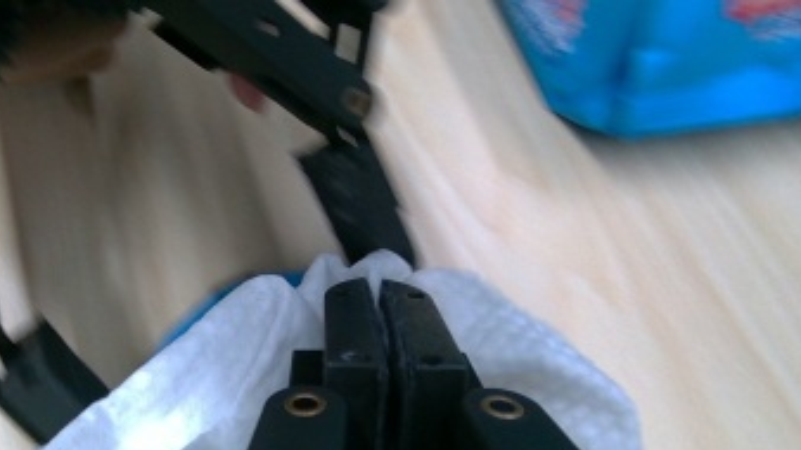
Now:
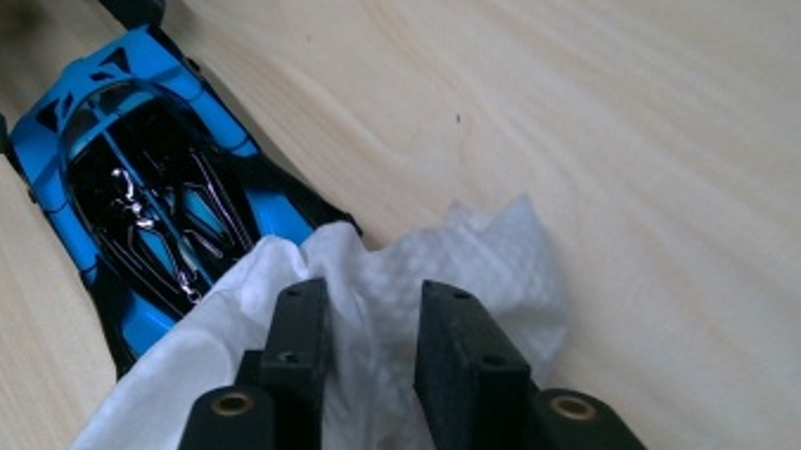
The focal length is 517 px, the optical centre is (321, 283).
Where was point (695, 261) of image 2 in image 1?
out of view
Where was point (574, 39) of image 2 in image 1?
out of view
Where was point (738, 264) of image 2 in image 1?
out of view
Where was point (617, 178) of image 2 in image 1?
out of view
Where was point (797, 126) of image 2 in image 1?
out of view
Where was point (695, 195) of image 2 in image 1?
out of view
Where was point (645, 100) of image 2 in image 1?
out of view
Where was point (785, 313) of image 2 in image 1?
out of view
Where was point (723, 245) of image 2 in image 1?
out of view
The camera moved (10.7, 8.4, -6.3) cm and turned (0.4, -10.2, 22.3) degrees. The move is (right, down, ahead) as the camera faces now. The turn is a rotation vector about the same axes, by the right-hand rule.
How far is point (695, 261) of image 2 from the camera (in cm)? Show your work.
In image 1: out of view, so can't triangulate
Estimated depth ~ 12.7 cm
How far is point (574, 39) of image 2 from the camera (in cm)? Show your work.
In image 1: out of view, so can't triangulate
Estimated depth ~ 15.8 cm
